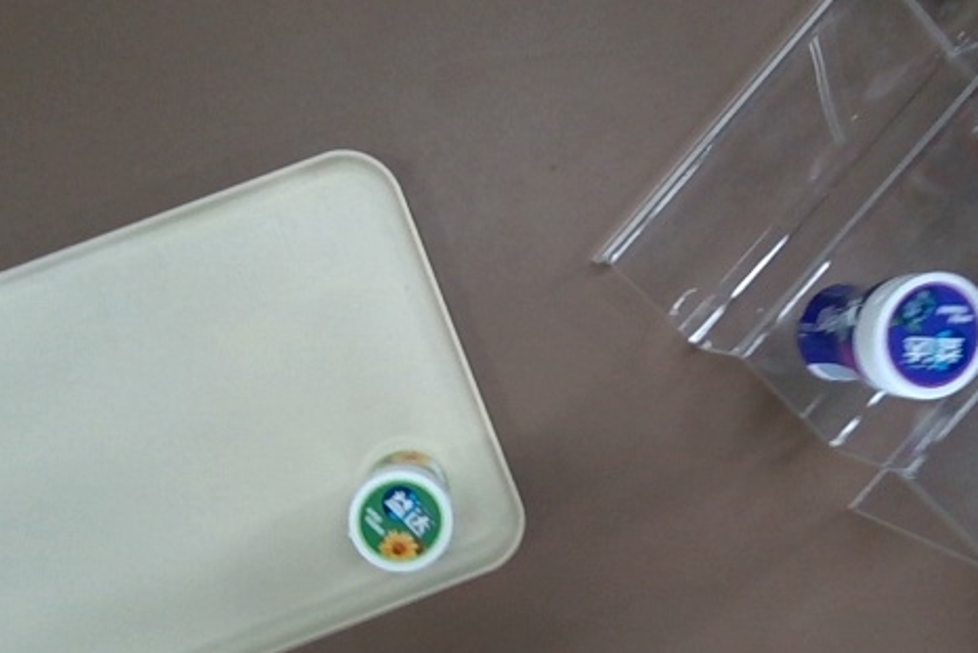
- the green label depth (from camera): 42.1 cm.
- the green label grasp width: 4.2 cm.
